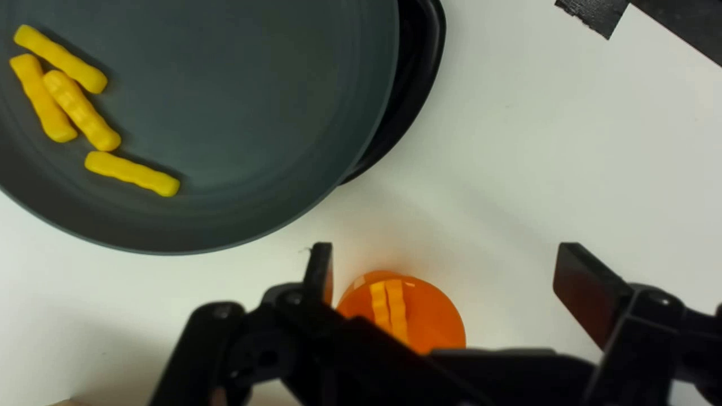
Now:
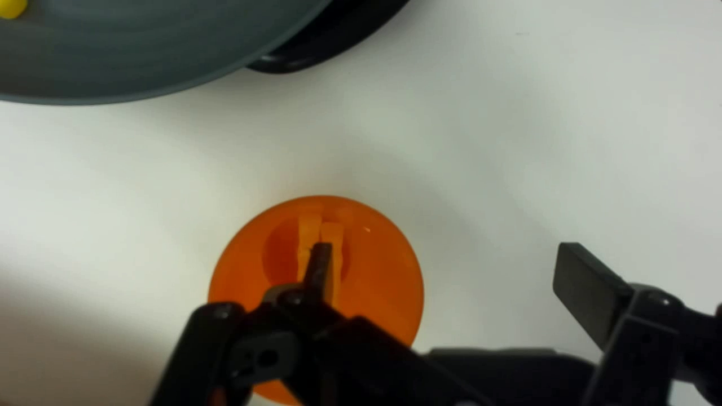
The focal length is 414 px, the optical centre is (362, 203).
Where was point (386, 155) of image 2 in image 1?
[424, 219]
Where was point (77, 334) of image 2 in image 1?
hidden
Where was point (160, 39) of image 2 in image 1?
[262, 185]
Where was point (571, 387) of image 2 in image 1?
on the gripper
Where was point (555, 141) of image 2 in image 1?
[555, 180]
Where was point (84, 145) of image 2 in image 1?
[220, 255]
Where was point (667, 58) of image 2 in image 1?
[637, 94]
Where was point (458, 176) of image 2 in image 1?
[482, 222]
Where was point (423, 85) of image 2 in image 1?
[442, 162]
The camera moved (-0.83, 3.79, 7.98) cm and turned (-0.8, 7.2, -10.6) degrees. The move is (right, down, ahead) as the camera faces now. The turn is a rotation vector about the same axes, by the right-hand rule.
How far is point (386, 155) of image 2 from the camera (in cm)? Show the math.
In image 1: (424, 219)
Lens distortion: small
With the camera's turn undone = (424, 219) rotated by (0.8, -7.2, 10.6) degrees = (368, 219)
Shift in y = 219 − 155 = 64 px
Pixels from centre = 219 − 203 = 16 px
Depth = (focal length × move down − pixels from centre × move ahead) ÷ shift = (414 × 3.79 − 16 × 7.98) ÷ 64 = (1569.06 − 127.68) ÷ 64 = 1441.38 ÷ 64 = 22.5 cm
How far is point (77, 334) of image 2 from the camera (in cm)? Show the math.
In image 1: hidden, so can't triangulate
Estimated depth ≈ 20.5 cm
